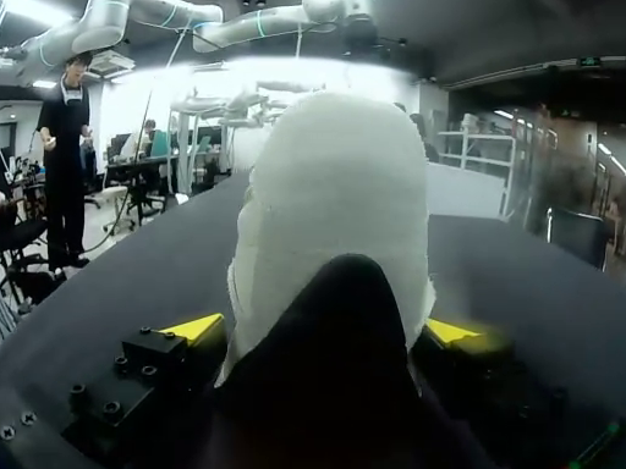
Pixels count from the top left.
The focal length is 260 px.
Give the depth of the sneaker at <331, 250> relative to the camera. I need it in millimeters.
~73mm

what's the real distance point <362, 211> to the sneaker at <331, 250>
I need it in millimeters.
~14mm

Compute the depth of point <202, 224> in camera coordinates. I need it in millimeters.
~325mm

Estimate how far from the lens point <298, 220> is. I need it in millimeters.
~74mm

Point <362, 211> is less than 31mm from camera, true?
no

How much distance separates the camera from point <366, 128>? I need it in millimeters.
~70mm

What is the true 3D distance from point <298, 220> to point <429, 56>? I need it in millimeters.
~5563mm

